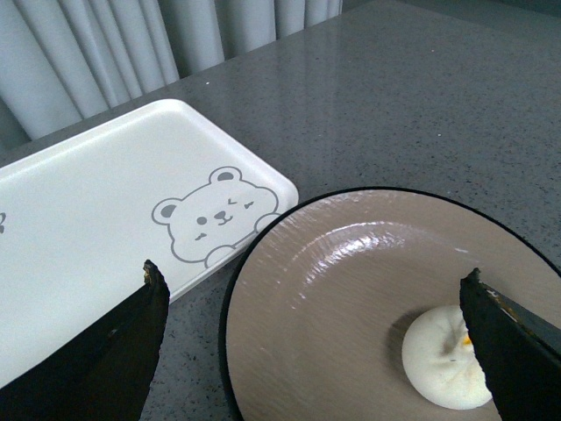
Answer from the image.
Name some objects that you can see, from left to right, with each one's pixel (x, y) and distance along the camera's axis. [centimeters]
- grey curtain: [63, 63], 41.9 cm
- white bear tray: [81, 216], 35.0 cm
- brown plate: [318, 310], 24.5 cm

